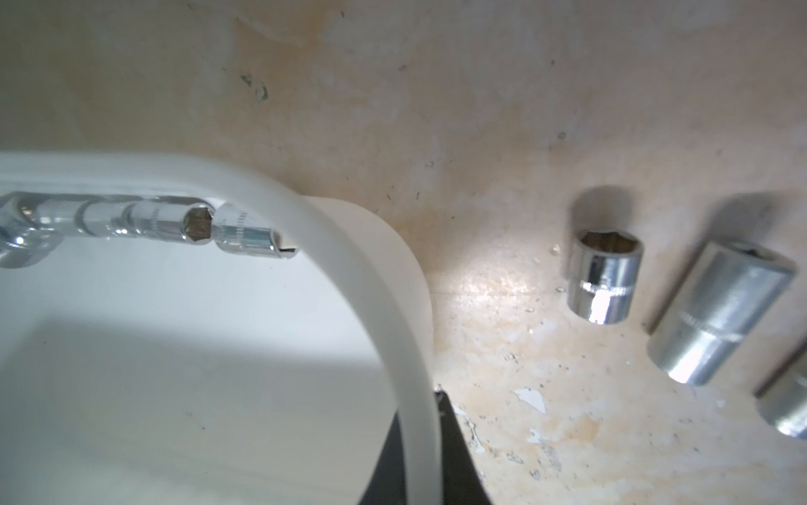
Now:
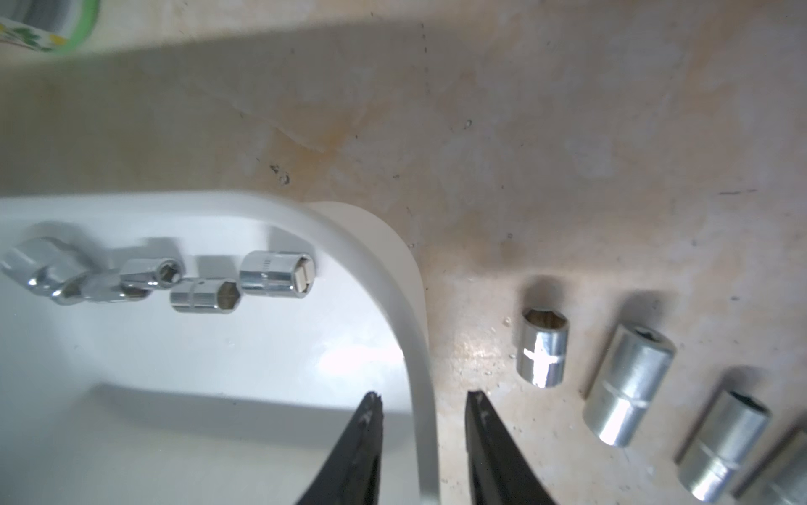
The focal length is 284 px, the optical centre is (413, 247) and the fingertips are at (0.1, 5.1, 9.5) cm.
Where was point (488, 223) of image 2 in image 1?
[532, 120]
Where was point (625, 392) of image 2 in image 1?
[713, 324]
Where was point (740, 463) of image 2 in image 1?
out of view
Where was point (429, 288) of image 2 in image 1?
[455, 216]
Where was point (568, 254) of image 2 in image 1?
[644, 153]
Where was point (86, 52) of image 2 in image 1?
out of view
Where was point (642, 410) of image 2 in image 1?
[734, 344]
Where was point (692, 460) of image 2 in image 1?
[781, 393]
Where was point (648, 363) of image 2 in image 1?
[755, 288]
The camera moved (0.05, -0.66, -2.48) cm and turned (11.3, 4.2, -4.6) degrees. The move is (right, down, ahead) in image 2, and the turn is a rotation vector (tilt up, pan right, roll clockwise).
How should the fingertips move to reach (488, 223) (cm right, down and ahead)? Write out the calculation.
Match in image 1: (532, 120)
Lens distortion: small, but non-square pixels can throw off triangulation
Depth by eye ~ 12.4 cm
Right of the camera = (x - centre x) * depth / focal length = (488 - 413) * 12.4 / 284 = 3.3 cm
Down from the camera = (y - centre y) * depth / focal length = (223 - 247) * 12.4 / 284 = -1.0 cm
Offset = (right, down, depth) - fingertips = (3.3, -1.0, 12.4) - (0.1, 5.1, 9.5) = (3.2, -6.1, 2.9) cm
Between the fingers? no
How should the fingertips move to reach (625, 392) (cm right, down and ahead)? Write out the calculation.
Match in image 1: (713, 324)
Lens distortion: small
Corrected for the turn = (713, 324) rotated by (-11.3, -4.2, 4.6) degrees = (685, 404)
Parallax in x = 685 - 625 = 60 px
Pixels from centre = 685 - 413 = 272 px
Depth = (focal length * move right - pixels from centre * move ahead) / parallax = (284 * 0.05 - 272 * (-2.48)) / 60 = (14.2 - (-674.56)) / 60 = 688.76 / 60 = 11.5 cm
Right of the camera ~ 8.6 cm
Down from the camera ~ 5.5 cm
Offset = (right, down, depth) - fingertips = (8.6, 5.5, 11.5) - (0.1, 5.1, 9.5) = (8.5, 0.4, 2.0) cm
Between the fingers? no
